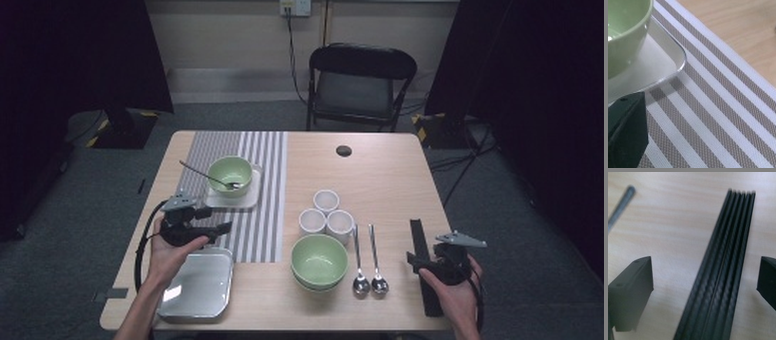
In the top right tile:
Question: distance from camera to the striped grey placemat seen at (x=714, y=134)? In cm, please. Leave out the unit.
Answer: 19.9

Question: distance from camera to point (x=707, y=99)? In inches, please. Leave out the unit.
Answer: 8.8

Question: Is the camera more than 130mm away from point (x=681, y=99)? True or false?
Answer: true

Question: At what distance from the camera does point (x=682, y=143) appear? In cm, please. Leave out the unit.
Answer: 19.0

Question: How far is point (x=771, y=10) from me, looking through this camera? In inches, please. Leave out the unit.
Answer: 13.8

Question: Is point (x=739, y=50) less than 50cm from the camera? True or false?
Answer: true

